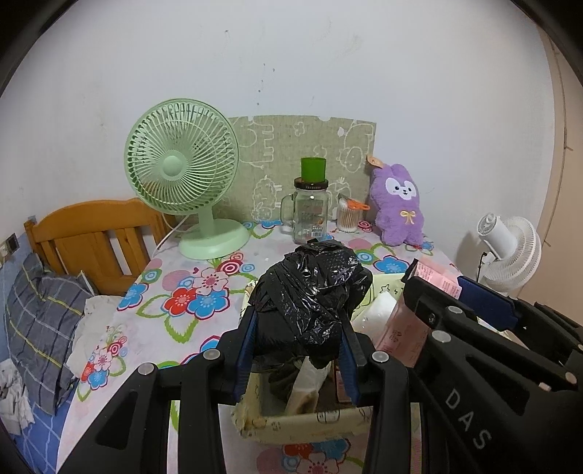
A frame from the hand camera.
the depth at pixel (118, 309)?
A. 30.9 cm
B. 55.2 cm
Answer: A
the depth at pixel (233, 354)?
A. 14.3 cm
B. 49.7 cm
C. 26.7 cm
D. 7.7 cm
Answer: D
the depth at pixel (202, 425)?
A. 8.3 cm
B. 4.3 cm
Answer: B
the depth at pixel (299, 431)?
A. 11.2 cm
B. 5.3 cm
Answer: A
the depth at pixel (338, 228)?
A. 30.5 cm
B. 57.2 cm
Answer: B
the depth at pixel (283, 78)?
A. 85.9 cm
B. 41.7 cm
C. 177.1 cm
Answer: B
